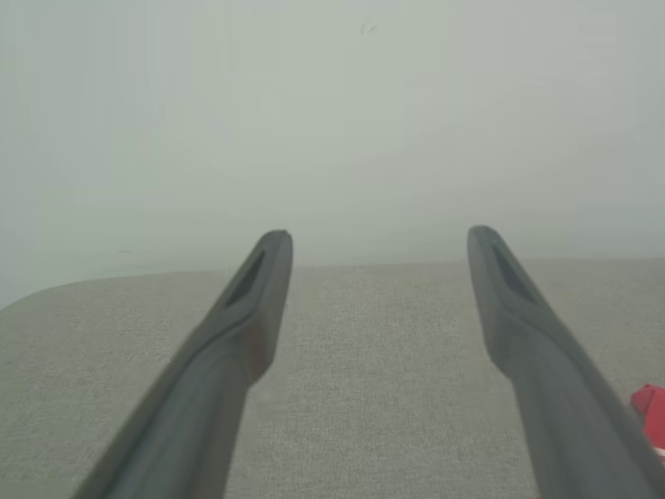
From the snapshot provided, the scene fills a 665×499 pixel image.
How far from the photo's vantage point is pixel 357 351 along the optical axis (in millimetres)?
386

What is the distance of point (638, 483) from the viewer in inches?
1.93

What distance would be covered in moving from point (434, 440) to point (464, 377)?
0.208ft

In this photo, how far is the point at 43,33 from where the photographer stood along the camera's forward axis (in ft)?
1.939

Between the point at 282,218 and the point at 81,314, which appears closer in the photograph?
the point at 81,314

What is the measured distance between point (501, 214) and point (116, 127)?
571 mm

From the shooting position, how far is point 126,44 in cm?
59.1

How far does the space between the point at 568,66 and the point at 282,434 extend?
574 mm

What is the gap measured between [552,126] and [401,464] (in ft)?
1.710

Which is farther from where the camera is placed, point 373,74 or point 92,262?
point 92,262

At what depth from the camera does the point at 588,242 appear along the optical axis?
68.7cm

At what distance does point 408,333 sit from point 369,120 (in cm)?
33.5

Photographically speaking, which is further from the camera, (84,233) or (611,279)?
(84,233)

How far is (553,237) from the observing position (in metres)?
0.685

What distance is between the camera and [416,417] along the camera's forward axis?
1.047 feet

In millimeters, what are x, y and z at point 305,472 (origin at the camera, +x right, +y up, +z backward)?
(-16, -139, -295)

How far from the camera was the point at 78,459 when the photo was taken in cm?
32.3

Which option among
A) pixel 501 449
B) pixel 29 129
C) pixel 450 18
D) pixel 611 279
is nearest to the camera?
pixel 501 449

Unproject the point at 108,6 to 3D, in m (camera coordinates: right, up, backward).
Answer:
(-0.280, 0.304, -0.570)

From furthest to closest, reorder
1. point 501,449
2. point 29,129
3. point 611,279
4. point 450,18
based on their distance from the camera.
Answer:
point 29,129
point 450,18
point 611,279
point 501,449

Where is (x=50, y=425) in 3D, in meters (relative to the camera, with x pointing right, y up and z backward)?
(-0.198, -0.124, -0.352)

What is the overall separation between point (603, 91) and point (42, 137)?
793 millimetres

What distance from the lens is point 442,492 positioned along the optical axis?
10.71 inches
